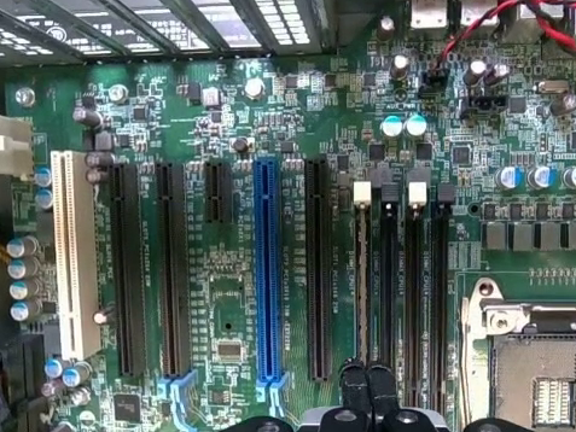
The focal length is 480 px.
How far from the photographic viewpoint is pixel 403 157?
0.190 m

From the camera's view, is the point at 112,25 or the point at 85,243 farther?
the point at 85,243

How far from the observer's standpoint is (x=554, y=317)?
0.182 m

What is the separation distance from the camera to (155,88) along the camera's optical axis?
8.12 inches

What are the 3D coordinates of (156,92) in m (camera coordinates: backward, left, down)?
(-0.206, 0.055, -0.052)

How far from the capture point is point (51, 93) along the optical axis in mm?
213

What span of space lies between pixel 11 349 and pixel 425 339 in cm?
17.0

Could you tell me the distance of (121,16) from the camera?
16.1 cm

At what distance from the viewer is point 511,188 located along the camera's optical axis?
0.606ft

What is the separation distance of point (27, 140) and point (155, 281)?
0.081 meters

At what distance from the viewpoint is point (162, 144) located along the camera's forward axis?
0.206 meters

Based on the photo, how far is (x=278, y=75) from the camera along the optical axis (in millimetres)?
198

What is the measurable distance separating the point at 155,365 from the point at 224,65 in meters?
0.132

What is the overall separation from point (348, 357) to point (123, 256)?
0.340ft

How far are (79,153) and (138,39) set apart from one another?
52 mm

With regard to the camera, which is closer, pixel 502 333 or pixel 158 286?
pixel 502 333

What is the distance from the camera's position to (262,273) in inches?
7.67

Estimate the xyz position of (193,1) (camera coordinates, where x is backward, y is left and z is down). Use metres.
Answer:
(-0.151, 0.029, -0.066)

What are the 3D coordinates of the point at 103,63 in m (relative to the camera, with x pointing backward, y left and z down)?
(-0.210, 0.078, -0.065)

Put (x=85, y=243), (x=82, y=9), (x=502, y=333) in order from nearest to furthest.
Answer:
(x=82, y=9), (x=502, y=333), (x=85, y=243)

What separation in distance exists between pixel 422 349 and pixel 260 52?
13.8 cm

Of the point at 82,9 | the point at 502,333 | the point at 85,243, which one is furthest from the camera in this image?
the point at 85,243

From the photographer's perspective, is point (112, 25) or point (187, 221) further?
point (187, 221)
